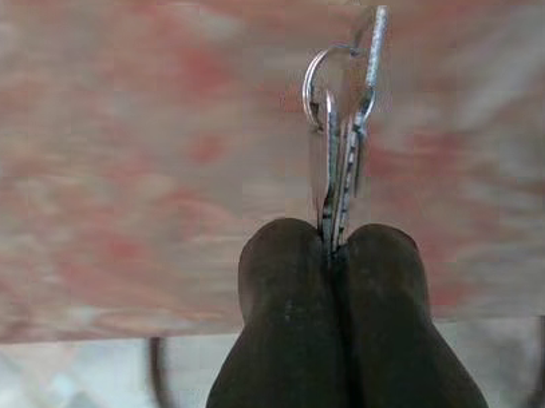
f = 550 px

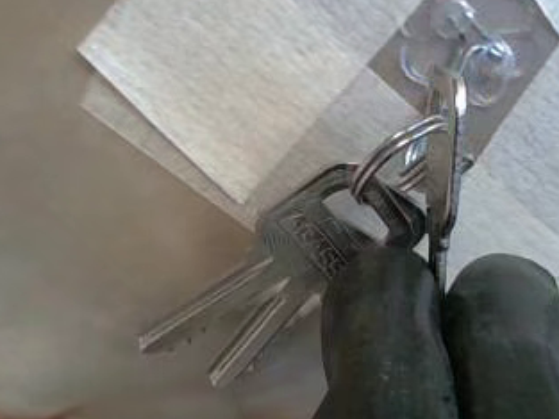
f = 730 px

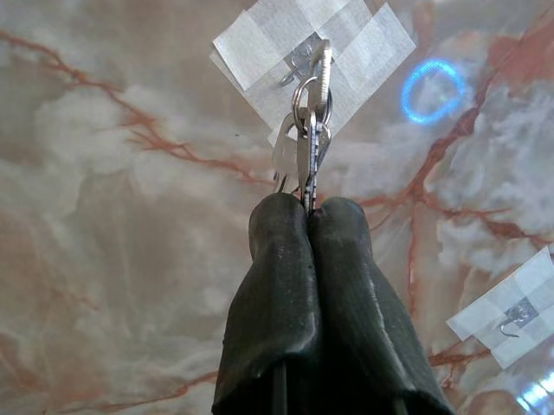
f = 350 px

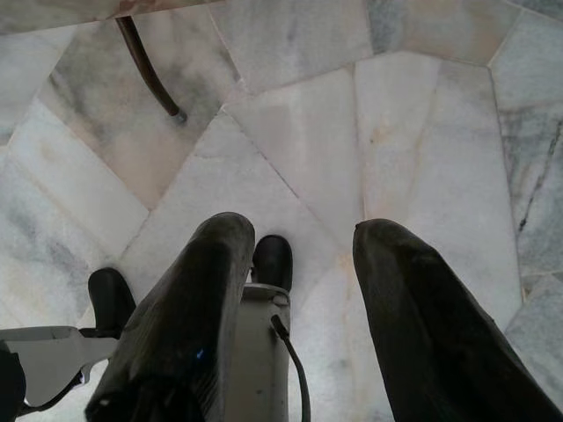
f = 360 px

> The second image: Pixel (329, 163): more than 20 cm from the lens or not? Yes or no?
No.
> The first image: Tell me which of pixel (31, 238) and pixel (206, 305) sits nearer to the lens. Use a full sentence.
When pixel (31, 238) and pixel (206, 305) are compared by distance to the camera, the closer is pixel (31, 238).
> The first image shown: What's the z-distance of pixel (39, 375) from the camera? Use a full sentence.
The distance from the camera to pixel (39, 375) is 76.9 cm.
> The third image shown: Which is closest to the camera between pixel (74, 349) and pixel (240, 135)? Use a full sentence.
Of pixel (74, 349) and pixel (240, 135), the shallower in depth is pixel (240, 135).
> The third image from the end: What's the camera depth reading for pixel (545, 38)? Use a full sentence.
Pixel (545, 38) is at a depth of 11.9 cm.
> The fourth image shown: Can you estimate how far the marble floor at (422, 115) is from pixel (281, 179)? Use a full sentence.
A straight line from pixel (281, 179) to the marble floor at (422, 115) would be 28.0 cm long.
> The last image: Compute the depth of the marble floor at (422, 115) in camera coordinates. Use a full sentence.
From the look of it, the marble floor at (422, 115) is 63.5 cm from the camera.
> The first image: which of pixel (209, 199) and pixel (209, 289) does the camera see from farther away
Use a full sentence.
Of pixel (209, 199) and pixel (209, 289), the one sitting further away is pixel (209, 289).
